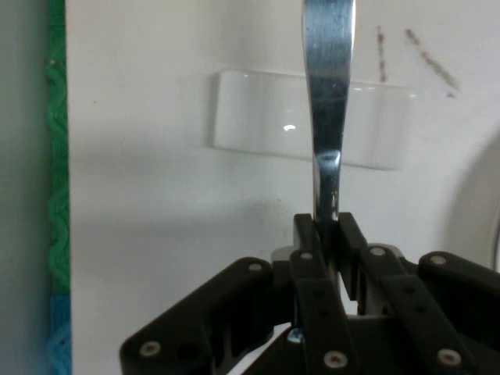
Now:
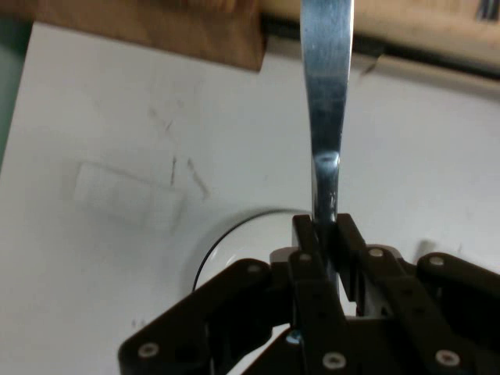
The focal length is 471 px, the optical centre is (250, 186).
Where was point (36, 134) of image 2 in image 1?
[115, 47]
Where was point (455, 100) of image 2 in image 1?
out of view
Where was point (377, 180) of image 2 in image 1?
out of view
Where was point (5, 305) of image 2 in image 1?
hidden
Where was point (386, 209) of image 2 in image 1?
out of view
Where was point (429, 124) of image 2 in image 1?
out of view
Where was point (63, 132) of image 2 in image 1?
[162, 33]
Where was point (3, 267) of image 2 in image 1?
[111, 289]
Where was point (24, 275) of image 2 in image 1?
[150, 295]
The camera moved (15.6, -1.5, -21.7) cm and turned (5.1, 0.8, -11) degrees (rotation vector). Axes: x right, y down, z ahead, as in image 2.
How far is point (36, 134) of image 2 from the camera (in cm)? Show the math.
Match in image 1: (115, 47)
Lens distortion: small
Corrected for the turn = (115, 47) rotated by (-5.1, -0.8, 11) degrees = (136, 68)
Parallax in x = 136 - 36 = 100 px
Pixels from centre = 136 - 250 = -114 px
Depth = (focal length * move right - pixels from centre * move ahead) / parallax = (471 * 15.6 - (-114) * (-21.7)) / 100 = (7347.6 - 2473.8) / 100 = 4873.8 / 100 = 48.7 cm
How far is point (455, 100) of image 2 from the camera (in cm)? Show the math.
Match in image 1: out of view, so can't triangulate
Depth by eye: about 48.4 cm
